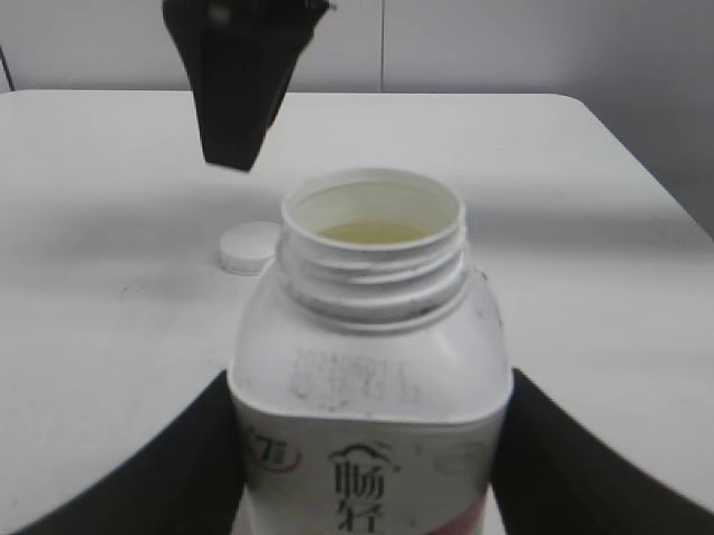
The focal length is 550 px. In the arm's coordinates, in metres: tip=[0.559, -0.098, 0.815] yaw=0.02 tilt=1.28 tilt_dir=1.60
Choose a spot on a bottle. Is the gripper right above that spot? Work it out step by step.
Bottle: pixel (370, 379)
Going straight down, the gripper lands at: (369, 411)
Error right in the picture ≈ 0.001 m
Error up in the picture ≈ -0.011 m (as if seen from straight overhead; perspective puts the point's pixel above the landing spot)
Picture right, in the arm's axes = (cos(yaw), sin(yaw)) = (cos(0.02), sin(0.02)) = (1.000, 0.020)
Picture up, in the arm's axes = (-sin(yaw), cos(yaw)) = (-0.020, 1.000)
Move = error right * picture right + error up * picture up = 0.001 * (1.000, 0.020) + (-0.011) * (-0.020, 1.000) = (0.001, -0.011) m
Goal = tip + move = (0.559, -0.098) + (0.001, -0.011) = (0.560, -0.109) m
Length of the move = sqrt(0.001^2 + (-0.011)^2) = 0.011 m
Lined up (within 0.02 m)? 0.011 < 0.02, so yes
